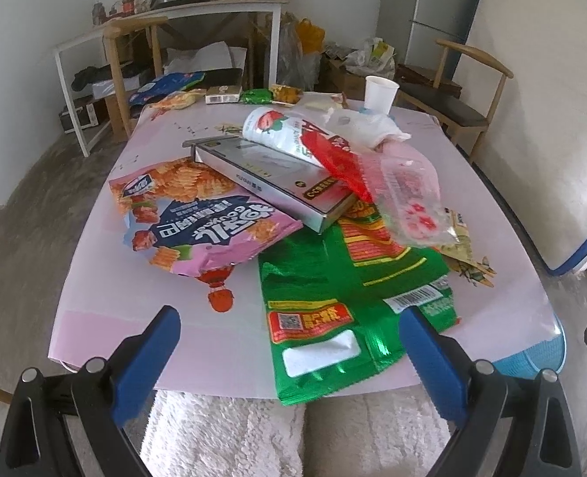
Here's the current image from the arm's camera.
> Work out how far the point at (247, 189) is from the camera's viewpoint.
Options: 3.02 m | 0.30 m | 0.64 m | 1.39 m
0.30 m
> Estimate, in the real 3D scene, the distance from the point at (298, 51) to the point at (356, 373).
Options: 1.85 m | 3.21 m
1.85 m
> The point at (485, 142) is how far from the camera?
Options: 2.44 m | 1.27 m
1.27 m
> The point at (328, 82) and the point at (375, 259): distance?
Options: 1.85 m | 0.90 m
1.85 m
> The point at (418, 83) and the point at (298, 51): which is further from the camera?
Options: the point at (298, 51) | the point at (418, 83)
the point at (298, 51)
> Estimate how far from the lens the point at (356, 373) is.
Options: 0.15 m | 0.41 m | 0.09 m | 0.25 m
0.15 m
> Is the separation between the point at (328, 82) and the camera under 3 m?
Options: Yes | No
Yes
> what is distance of the point at (375, 259) to the camera
Options: 0.13 m | 0.25 m
0.25 m
